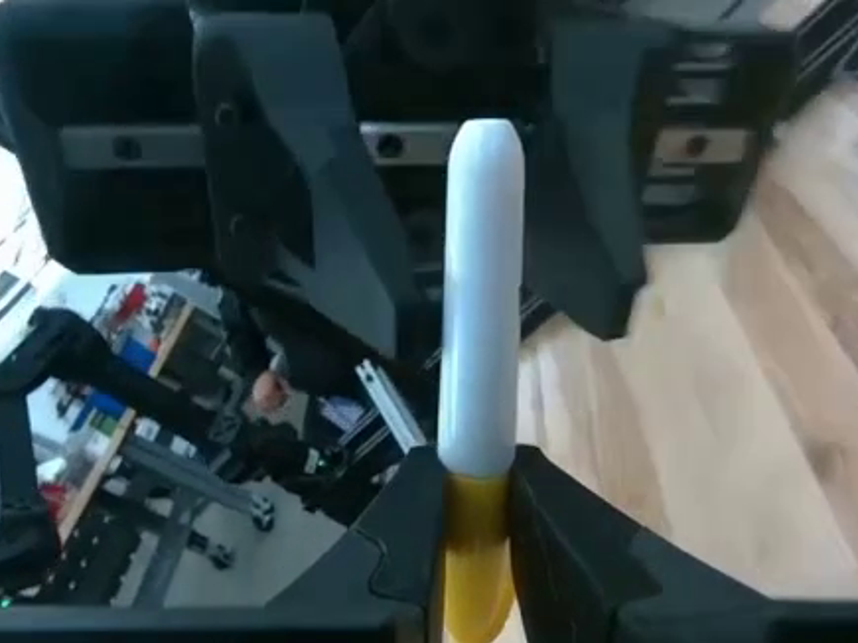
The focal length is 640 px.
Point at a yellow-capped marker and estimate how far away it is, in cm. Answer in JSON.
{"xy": [486, 154], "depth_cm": 9.0}
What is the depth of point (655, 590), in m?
0.060
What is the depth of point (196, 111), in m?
0.150
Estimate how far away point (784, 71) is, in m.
0.161
